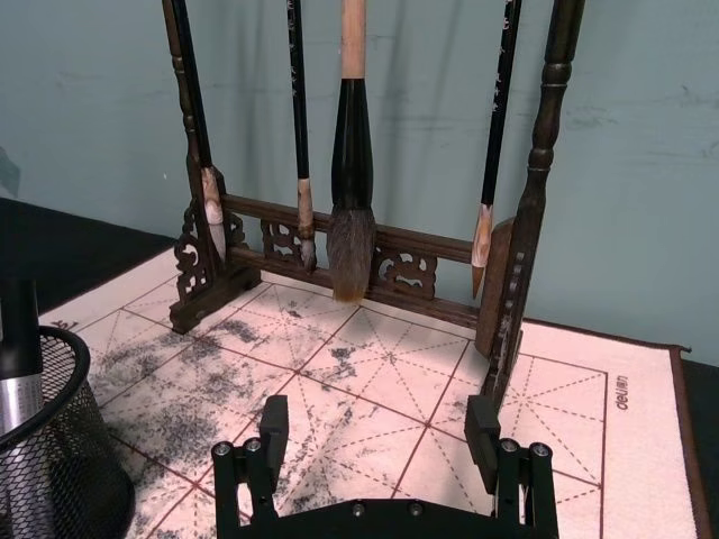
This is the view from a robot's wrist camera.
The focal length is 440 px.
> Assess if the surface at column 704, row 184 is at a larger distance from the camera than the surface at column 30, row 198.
No
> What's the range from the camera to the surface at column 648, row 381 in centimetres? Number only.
29.9
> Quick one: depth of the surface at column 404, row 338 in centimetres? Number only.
35.2
